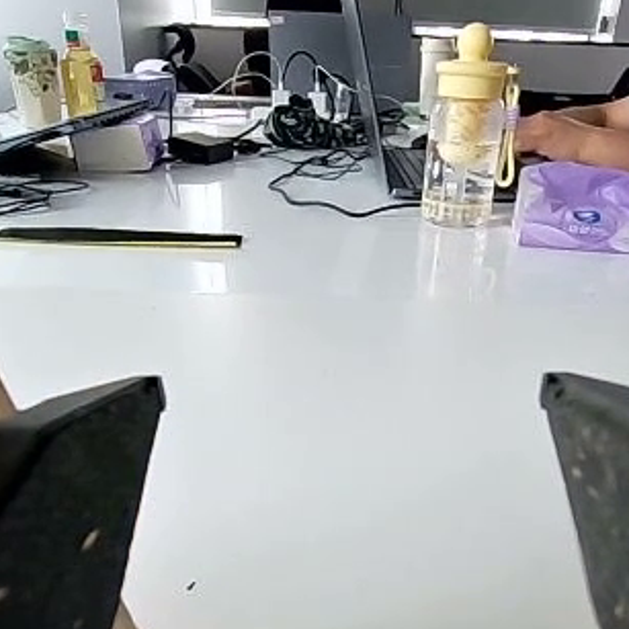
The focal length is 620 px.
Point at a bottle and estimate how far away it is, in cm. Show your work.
Pixel: (470, 115)
Endpoints: (430, 120), (504, 129)
Size in pixels = √((504 − 430)² + (129 − 120)²) = 75 px
Real size ≈ 7.3 cm
Distance = focal length × real size ÷ size in pixels = 620 × 7.3 ÷ 75 = 60.3 cm
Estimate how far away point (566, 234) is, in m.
0.574
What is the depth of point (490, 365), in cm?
36.3
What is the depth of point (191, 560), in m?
0.220
